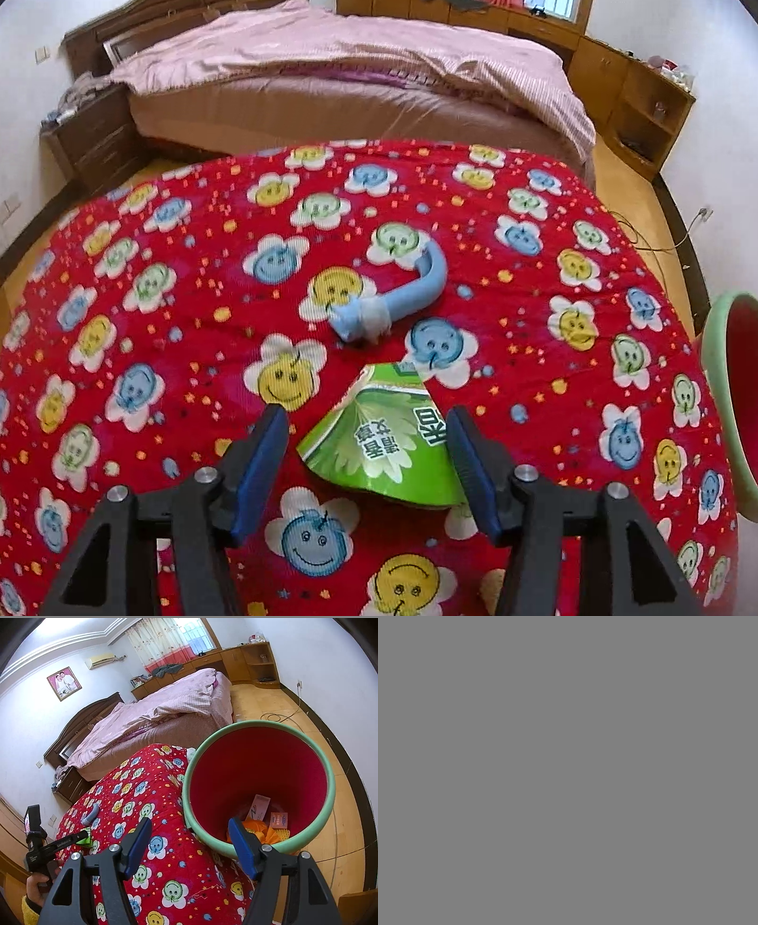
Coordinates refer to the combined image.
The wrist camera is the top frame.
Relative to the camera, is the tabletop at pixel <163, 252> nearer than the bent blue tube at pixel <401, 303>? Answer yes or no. no
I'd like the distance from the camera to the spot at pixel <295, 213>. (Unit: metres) 0.208
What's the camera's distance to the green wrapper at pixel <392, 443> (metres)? 0.107
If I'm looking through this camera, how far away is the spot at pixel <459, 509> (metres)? 0.112
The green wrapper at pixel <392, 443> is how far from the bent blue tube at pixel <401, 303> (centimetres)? 6.7
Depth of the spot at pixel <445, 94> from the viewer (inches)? 26.3
